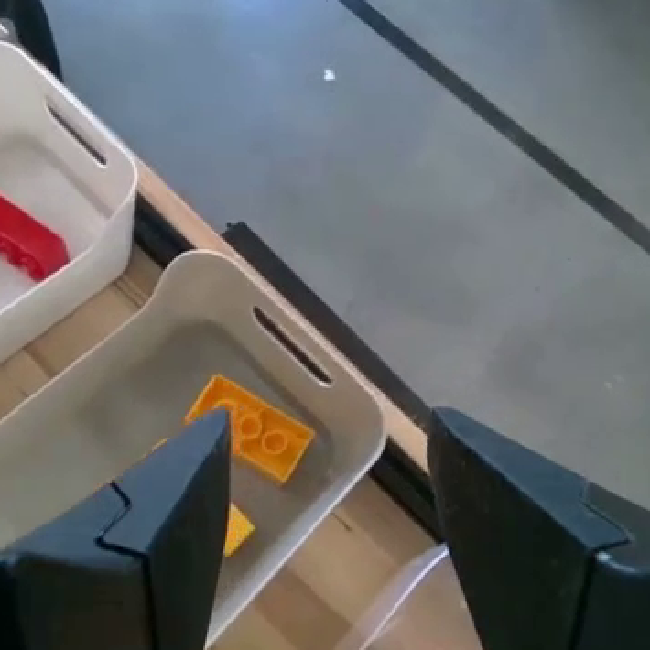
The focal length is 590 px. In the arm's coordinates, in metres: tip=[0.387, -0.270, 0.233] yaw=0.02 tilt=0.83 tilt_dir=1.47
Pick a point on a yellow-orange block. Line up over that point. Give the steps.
Yellow-orange block: pixel (242, 528)
Where the gripper would land: (242, 558)
Gap right in the picture ≈ -0.002 m
Gap up in the picture ≈ 0.012 m
Picture right, in the arm's axes = (cos(yaw), sin(yaw)) = (cos(0.02), sin(0.02)) = (1.000, 0.020)
Picture up, in the arm's axes = (-sin(yaw), cos(yaw)) = (-0.020, 1.000)
Move = gap right * picture right + gap up * picture up = -0.002 * (1.000, 0.020) + 0.012 * (-0.020, 1.000) = (-0.002, 0.012) m
Target = tip + move = (0.387, -0.270) + (-0.002, 0.012) = (0.385, -0.258) m
Distance to move = sqrt((-0.002)^2 + 0.012^2) = 0.012 m
Lined up already (within 0.02 m)? 0.012 < 0.02, so yes
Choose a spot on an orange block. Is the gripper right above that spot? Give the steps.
Orange block: pixel (271, 436)
Where the gripper would land: (242, 558)
Gap right in the picture ≈ 0.014 m
Gap up in the picture ≈ 0.063 m
Picture right, in the arm's axes = (cos(yaw), sin(yaw)) = (cos(0.02), sin(0.02)) = (1.000, 0.020)
Picture up, in the arm's axes = (-sin(yaw), cos(yaw)) = (-0.020, 1.000)
Move = gap right * picture right + gap up * picture up = 0.014 * (1.000, 0.020) + 0.063 * (-0.020, 1.000) = (0.013, 0.063) m
Target = tip + move = (0.387, -0.270) + (0.013, 0.063) = (0.400, -0.207) m
Distance to move = sqrt(0.013^2 + 0.063^2) = 0.064 m
Lined up (within 0.02 m)? 0.064 >= 0.02, so no
